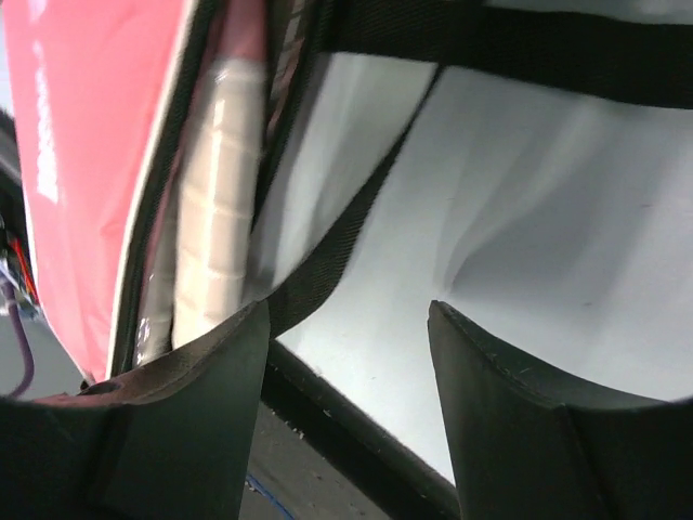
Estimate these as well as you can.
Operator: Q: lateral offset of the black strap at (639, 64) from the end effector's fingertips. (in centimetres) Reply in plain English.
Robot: Compared with the fingertips, the black strap at (639, 64) sits off to the side by 7.6 centimetres right.
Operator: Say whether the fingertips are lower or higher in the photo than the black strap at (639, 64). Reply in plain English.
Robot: In the photo, the fingertips appear lower than the black strap at (639, 64).
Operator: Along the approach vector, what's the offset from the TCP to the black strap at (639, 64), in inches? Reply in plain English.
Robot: Depth-wise, along the approach, the black strap at (639, 64) lies in front of the fingers by 1.1 inches.
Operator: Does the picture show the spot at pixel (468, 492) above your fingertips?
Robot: No.
